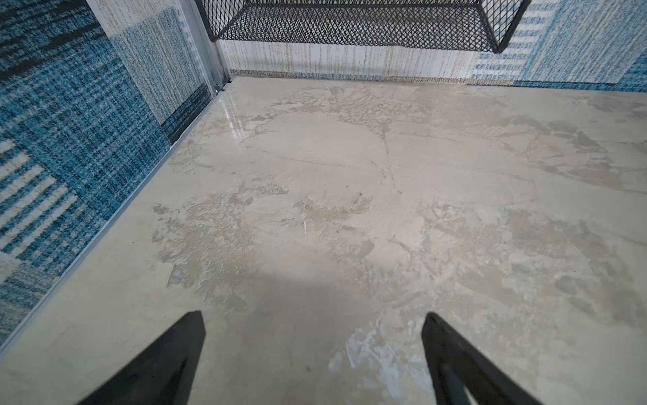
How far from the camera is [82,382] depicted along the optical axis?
0.474 ft

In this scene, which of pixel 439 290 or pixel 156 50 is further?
pixel 156 50

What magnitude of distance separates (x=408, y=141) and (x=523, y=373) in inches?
8.28

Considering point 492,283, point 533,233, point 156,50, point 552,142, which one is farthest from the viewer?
point 156,50

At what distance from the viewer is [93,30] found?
0.823 ft

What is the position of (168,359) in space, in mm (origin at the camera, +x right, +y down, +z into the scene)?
(-47, 50, 74)

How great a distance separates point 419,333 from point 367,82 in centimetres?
33.6

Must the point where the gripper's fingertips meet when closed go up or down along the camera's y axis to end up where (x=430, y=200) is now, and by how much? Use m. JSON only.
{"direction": "up", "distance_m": 0.047}

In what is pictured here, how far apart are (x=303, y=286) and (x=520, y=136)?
0.969 feet

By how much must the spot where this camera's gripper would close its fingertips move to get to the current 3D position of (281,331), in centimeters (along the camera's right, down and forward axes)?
(-2.0, 3.6, 6.1)

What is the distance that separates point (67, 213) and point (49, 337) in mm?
136

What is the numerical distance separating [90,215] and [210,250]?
0.19 metres

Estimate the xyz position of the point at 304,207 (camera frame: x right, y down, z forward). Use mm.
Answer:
(-8, 10, 220)

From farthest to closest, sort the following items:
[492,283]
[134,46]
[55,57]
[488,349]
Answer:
[134,46], [55,57], [492,283], [488,349]

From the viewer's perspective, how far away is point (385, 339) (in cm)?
14.9

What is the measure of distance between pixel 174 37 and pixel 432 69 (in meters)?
0.42

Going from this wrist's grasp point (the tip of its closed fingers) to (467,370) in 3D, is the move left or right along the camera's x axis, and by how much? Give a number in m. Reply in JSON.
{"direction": "right", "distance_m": 0.049}

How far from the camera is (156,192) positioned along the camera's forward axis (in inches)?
9.57

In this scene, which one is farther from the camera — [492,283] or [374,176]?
[374,176]

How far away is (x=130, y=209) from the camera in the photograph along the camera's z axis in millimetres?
231

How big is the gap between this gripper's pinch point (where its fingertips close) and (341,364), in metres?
0.07

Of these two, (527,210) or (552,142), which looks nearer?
(527,210)

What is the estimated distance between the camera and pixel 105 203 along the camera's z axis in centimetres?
28.2

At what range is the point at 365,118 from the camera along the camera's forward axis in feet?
1.00

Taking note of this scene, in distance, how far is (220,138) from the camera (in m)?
0.30

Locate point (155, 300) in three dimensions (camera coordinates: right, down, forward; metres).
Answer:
(-0.121, 0.075, 0.174)

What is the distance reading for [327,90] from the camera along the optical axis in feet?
1.17
